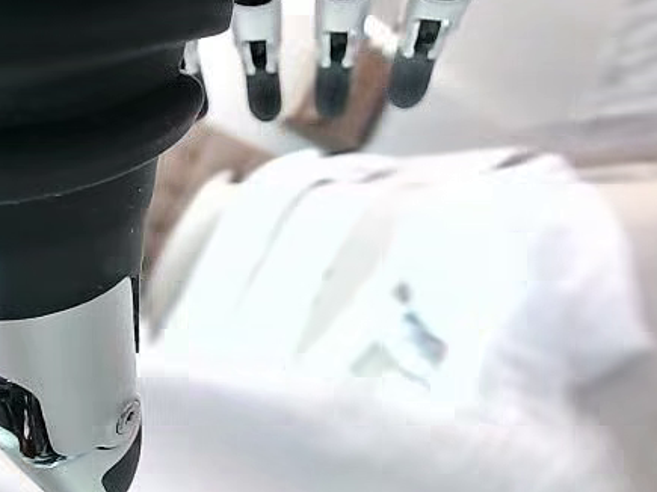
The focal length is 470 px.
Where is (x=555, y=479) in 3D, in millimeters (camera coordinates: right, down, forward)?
(144, 150, 333)

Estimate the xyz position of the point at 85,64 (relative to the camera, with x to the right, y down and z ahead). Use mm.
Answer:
(-26, -20, 47)

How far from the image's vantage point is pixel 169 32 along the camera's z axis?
0.180 feet

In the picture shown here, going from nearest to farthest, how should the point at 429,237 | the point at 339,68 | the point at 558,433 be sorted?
the point at 339,68, the point at 558,433, the point at 429,237

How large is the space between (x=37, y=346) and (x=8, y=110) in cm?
3.2

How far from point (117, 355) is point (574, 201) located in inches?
15.48

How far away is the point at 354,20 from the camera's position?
0.549 feet

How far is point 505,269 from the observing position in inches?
14.58

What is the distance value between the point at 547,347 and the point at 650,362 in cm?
6.5

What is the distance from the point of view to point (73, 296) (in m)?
0.060

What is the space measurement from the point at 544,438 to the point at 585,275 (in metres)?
0.114

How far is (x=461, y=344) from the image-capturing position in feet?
1.244

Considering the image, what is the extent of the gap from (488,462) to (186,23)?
14.22 inches

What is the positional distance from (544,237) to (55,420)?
35.9 cm

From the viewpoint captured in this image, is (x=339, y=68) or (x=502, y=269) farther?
(x=502, y=269)

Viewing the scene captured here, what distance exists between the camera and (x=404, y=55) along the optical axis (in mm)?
164

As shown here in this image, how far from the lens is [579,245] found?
367 millimetres

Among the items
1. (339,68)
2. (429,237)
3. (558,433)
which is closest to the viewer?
(339,68)

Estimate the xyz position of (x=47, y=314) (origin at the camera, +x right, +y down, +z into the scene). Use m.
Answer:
(-0.037, 0.009, 0.059)

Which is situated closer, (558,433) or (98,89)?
(98,89)

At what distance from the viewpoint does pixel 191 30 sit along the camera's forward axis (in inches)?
2.30

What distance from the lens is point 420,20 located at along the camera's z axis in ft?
0.472
